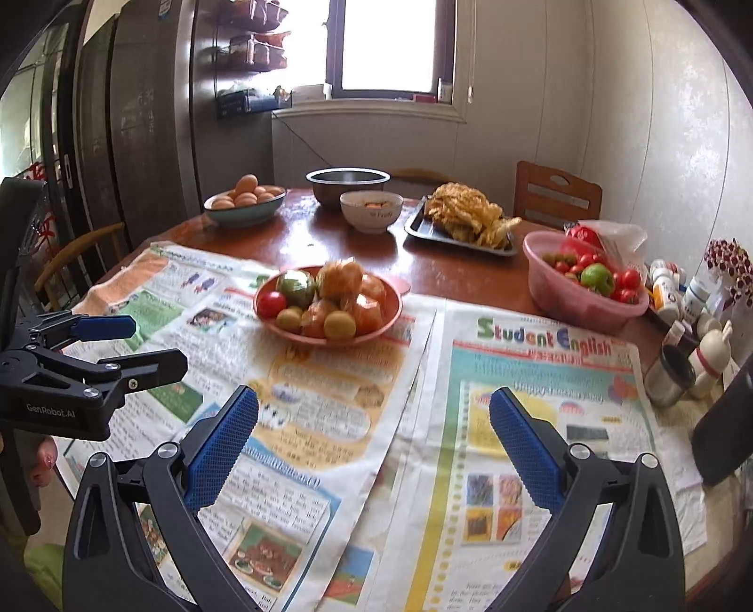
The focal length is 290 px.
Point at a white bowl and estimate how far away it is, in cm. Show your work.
Pixel: (367, 220)
Edges: (342, 212), (400, 212)
Apparent size = 400 - 342 = 58 px
Physical size ≈ 9.9 cm
Depth = focal length · physical size / apparent size = 290 · 9.9 / 58 = 49.5 cm
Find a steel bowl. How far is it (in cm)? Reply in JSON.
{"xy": [330, 183], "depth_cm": 53.5}
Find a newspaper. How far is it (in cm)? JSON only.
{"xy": [291, 500], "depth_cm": 15.3}
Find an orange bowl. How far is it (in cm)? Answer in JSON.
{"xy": [393, 302], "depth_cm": 29.7}
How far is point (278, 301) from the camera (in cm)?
26.7
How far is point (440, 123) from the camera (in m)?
1.038
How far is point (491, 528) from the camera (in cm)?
13.8
